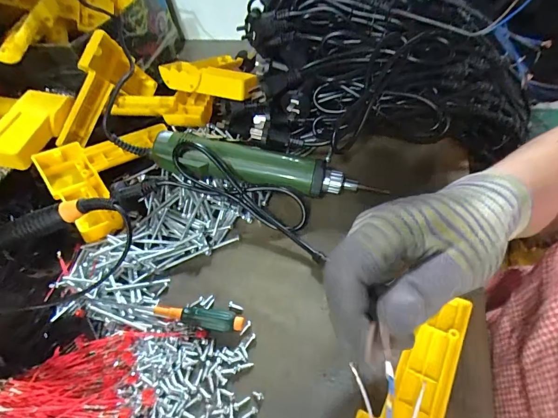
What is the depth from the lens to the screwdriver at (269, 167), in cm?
35.4
